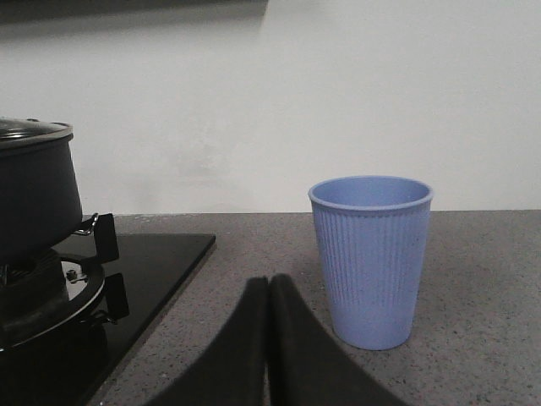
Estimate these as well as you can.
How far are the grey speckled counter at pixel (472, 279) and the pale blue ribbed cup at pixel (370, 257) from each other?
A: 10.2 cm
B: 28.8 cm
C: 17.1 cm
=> C
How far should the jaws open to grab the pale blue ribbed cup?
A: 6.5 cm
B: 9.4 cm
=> A
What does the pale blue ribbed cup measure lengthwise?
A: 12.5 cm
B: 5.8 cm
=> A
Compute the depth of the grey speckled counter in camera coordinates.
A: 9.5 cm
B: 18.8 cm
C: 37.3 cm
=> C
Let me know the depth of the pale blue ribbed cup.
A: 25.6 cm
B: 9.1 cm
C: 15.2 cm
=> A
